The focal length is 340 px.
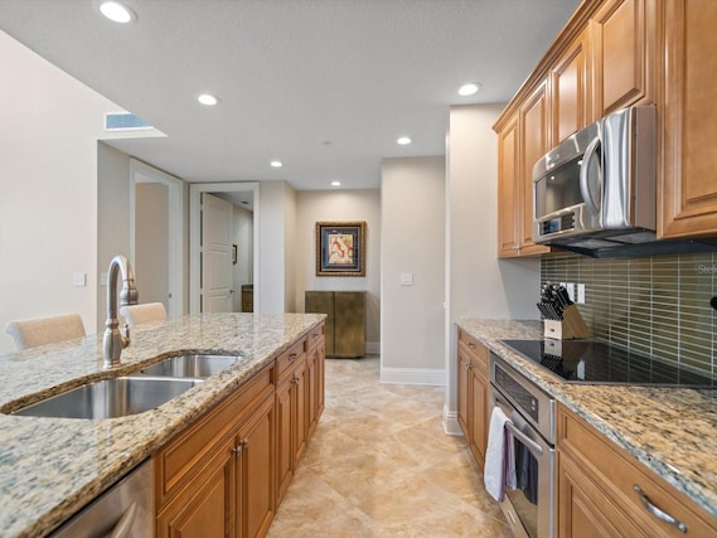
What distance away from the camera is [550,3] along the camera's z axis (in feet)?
5.45

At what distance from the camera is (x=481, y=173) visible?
268 cm

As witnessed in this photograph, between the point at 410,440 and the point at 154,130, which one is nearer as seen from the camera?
the point at 410,440

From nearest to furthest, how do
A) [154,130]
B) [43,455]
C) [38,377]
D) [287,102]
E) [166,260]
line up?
[43,455] < [38,377] < [287,102] < [154,130] < [166,260]

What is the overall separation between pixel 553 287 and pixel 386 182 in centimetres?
224

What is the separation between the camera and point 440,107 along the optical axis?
2670mm

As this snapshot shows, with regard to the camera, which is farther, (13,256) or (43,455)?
(13,256)

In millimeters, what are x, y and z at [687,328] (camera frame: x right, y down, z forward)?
(1240, 224, 1365)

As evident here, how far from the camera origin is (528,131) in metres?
2.10

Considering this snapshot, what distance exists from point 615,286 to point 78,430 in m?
2.19

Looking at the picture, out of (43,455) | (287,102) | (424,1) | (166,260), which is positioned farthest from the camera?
(166,260)

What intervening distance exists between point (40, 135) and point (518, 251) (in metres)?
4.53

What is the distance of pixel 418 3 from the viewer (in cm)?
162

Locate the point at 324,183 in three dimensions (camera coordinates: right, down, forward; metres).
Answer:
(-0.50, -1.24, 4.97)

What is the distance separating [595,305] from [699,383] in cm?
85

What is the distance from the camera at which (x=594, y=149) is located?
127 cm

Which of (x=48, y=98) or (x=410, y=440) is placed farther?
(x=48, y=98)

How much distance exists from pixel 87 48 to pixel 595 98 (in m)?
2.55

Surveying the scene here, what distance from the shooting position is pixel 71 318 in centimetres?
199

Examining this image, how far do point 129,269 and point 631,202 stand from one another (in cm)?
170

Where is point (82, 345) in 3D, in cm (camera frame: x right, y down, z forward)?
(-131, 37, 157)

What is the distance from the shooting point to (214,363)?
5.07 ft

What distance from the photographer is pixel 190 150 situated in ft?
11.6
